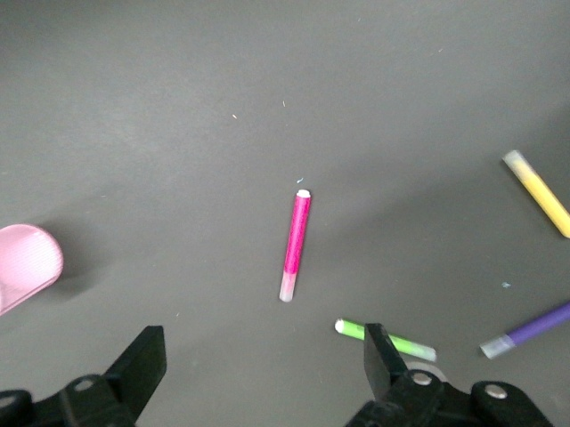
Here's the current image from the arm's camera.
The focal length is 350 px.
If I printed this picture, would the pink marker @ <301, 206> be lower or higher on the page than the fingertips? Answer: higher
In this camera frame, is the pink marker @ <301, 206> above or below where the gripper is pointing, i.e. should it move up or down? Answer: up
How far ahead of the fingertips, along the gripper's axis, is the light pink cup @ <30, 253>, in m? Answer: 0.233 m
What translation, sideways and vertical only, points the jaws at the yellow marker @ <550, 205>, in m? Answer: right: 0.314 m, up: 0.056 m
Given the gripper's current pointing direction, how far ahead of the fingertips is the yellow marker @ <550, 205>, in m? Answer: 0.237 m
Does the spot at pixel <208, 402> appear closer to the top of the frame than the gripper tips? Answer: no
